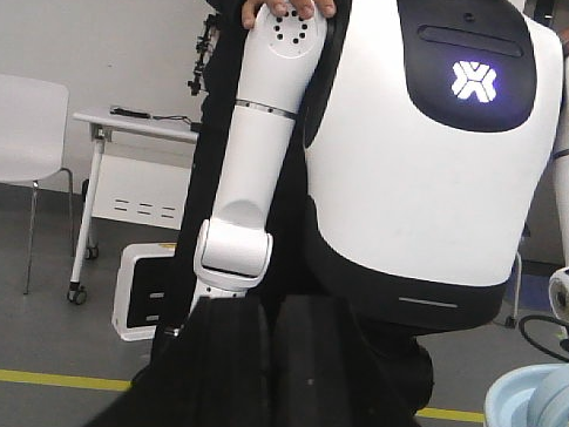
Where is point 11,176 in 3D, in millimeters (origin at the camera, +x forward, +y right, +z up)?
(2216, -1052, 143)

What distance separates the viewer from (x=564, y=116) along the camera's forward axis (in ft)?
2.557

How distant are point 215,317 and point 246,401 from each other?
2.5cm

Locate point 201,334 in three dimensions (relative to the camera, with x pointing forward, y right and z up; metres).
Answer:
(0.104, -0.015, -0.022)

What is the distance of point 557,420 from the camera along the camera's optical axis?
34.0cm

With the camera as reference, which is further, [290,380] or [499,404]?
[499,404]

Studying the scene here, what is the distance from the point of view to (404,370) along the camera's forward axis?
81.2 centimetres

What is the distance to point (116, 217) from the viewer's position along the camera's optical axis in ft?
7.713

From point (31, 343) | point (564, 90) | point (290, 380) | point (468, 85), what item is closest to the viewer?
point (290, 380)

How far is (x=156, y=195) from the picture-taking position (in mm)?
2354

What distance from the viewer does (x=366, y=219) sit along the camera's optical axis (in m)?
0.695

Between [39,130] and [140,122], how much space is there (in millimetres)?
649

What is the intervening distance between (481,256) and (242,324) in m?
0.647

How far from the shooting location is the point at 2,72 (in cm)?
304.0

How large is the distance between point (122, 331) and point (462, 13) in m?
1.739

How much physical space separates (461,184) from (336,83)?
0.628 feet

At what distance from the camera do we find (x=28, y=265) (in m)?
2.297

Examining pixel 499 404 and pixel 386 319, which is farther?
pixel 386 319

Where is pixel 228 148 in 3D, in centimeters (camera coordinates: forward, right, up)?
(76.3, -7.5, 8.7)

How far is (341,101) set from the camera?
69.8 centimetres

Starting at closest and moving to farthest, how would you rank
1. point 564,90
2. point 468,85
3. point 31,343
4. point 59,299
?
1. point 468,85
2. point 564,90
3. point 31,343
4. point 59,299

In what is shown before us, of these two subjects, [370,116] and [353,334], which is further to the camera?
[370,116]

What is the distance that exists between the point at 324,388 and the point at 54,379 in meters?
1.879
